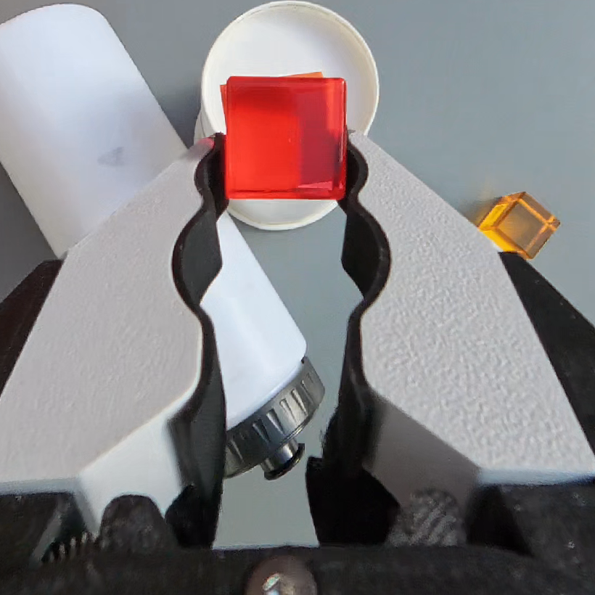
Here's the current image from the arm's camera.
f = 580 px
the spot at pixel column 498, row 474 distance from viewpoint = 7 centimeters
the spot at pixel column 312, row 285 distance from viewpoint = 31 centimeters
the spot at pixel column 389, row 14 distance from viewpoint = 30 centimeters
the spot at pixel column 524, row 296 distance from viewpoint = 9 centimeters
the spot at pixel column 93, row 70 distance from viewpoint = 23 centimeters
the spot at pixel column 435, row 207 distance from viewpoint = 10 centimeters
